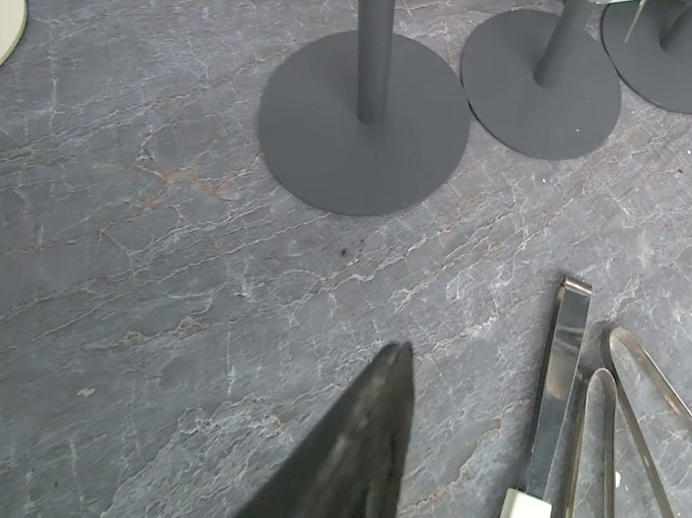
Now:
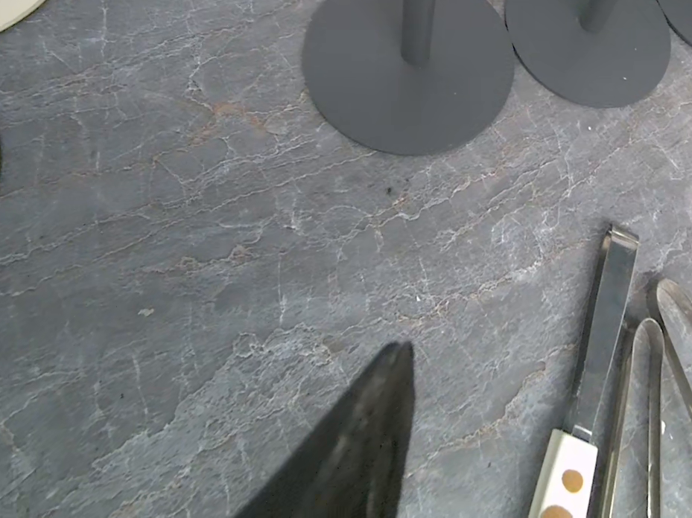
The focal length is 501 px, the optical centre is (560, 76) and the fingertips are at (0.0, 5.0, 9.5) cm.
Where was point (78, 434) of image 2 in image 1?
out of view
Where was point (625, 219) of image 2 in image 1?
[579, 270]
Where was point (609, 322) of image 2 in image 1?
[564, 374]
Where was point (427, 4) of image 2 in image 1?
[381, 64]
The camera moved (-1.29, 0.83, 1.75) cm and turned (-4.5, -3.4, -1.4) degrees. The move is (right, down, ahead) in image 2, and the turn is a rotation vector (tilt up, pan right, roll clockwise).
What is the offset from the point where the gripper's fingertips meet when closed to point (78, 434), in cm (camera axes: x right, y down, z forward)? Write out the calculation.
Same point in image 1: out of view, so can't triangulate
Depth: about 22.0 cm
Right of the camera: about -21.3 cm
Down from the camera: about 14.8 cm
From the fingertips = (right, down, depth) - fingertips = (-21.3, 14.8, 22.0) - (0.0, 5.0, 9.5) = (-21.3, 9.8, 12.5) cm
Between the fingers? no
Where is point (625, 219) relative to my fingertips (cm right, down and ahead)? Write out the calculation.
Same point in image 1: (579, 270)
Lens distortion: small
With the camera's turn undone = (579, 270) rotated by (4.5, 3.4, 1.4) degrees = (604, 227)
Shift in x = 604 - 625 = -21 px
Pixels from centre = 604 - 560 = 44 px
Depth = (focal length * move right - pixels from centre * move ahead) / shift = (501 * (-1.29) - 44 * 1.75) / (-21) = (-646.29 - 77) / (-21) = -723.29 / (-21) = 34.4 cm
Right of the camera: about 4.5 cm
Down from the camera: about 9.2 cm
From the fingertips = (right, down, depth) - fingertips = (4.5, 9.2, 34.4) - (0.0, 5.0, 9.5) = (4.5, 4.2, 24.9) cm
Between the fingers? no
